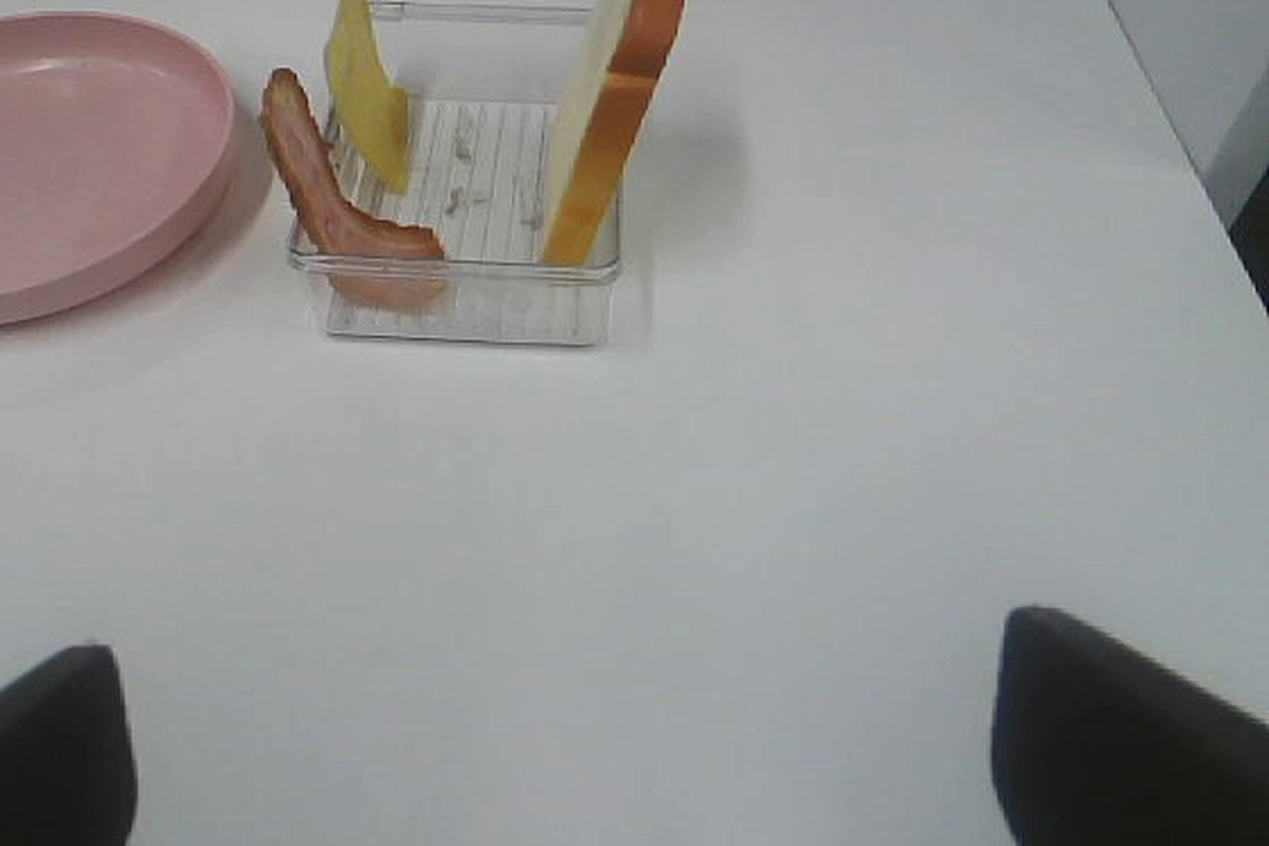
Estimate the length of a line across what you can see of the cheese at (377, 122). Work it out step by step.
True span: about 8.9 cm
Endpoints: (338, 2), (401, 194)
Span in pixels = sqrt((401 - 338)^2 + (194 - 2)^2) = 202 px
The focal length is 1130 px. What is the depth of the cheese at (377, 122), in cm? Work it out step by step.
Distance from the camera = focal length * true span / span in pixels = 1130 * 8.9 / 202 = 49.8 cm
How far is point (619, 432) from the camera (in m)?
0.450
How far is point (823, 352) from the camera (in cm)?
47.8
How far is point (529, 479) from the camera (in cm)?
43.4
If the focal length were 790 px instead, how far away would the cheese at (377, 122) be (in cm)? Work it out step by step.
Distance from the camera = focal length * true span / span in pixels = 790 * 8.9 / 202 = 34.8 cm
